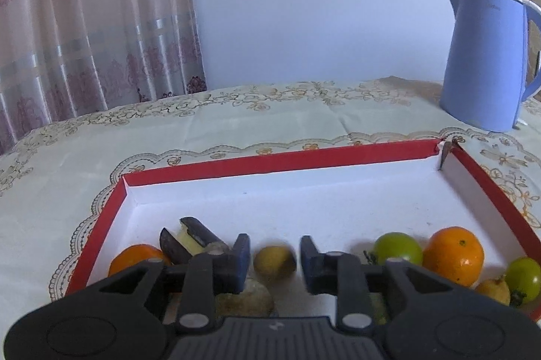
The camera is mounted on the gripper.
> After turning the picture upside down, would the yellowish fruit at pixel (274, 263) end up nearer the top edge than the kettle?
yes
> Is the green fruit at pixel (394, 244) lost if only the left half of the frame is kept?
yes
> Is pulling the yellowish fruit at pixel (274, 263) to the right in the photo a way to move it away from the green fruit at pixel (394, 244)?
no
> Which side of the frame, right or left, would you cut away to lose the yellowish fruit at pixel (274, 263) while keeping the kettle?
left
